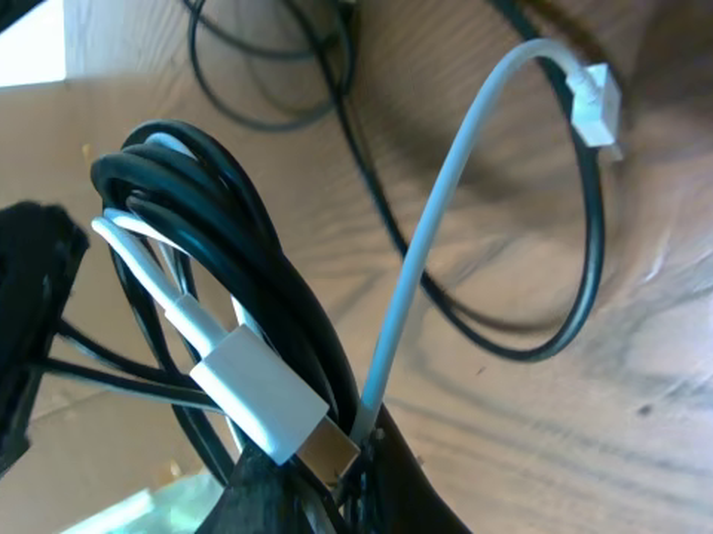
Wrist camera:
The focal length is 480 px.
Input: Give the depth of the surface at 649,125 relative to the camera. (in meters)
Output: Somewhere near 0.125 meters.
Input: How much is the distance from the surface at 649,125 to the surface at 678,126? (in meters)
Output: About 0.006 meters.
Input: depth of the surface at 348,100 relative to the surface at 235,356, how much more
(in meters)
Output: Just about 0.139 meters.
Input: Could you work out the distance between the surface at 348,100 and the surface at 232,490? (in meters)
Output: 0.186 meters or so.
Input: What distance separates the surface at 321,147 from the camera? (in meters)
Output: Its depth is about 0.243 meters.
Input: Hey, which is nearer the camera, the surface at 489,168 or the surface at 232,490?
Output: The nearer one is the surface at 232,490.
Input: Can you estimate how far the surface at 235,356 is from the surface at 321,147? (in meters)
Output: I get 0.183 meters.
